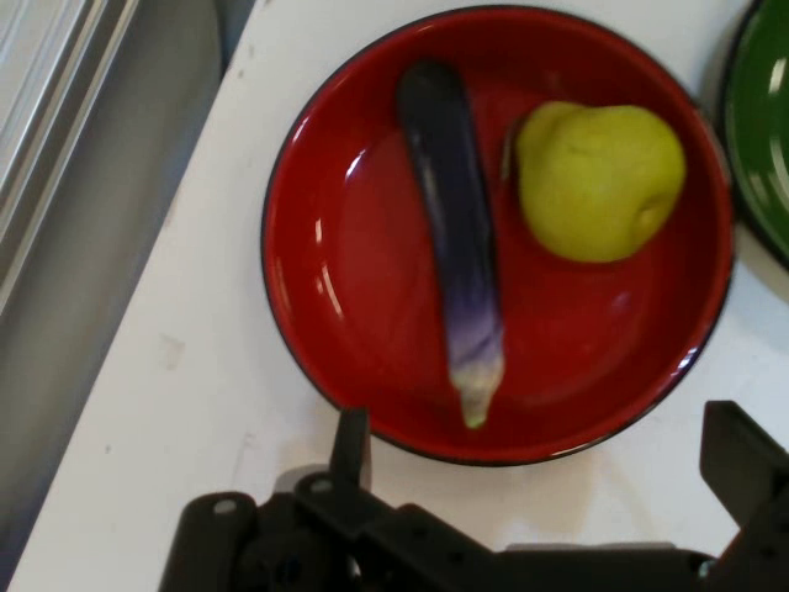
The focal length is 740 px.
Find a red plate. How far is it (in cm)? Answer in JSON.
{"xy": [356, 283], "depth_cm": 43.0}
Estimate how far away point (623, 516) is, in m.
0.384
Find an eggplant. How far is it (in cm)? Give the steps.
Position in the image: (454, 233)
Edge pixels: (424, 60), (490, 399)
Size in the image = sqrt((490 - 424)^2 + (399 - 60)^2) = 345 px
Physical size ≈ 18.5 cm
Depth = focal length * physical size / size in the image = 740 * 18.5 / 345 = 39.7 cm
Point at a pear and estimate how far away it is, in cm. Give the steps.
Position in the image: (599, 179)
Edge pixels: (517, 181), (683, 181)
Size in the image = 683 - 517 = 166 px
Physical size ≈ 7.7 cm
Depth = focal length * physical size / size in the image = 740 * 7.7 / 166 = 34.3 cm
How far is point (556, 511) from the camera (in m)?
0.391
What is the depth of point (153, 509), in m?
0.440
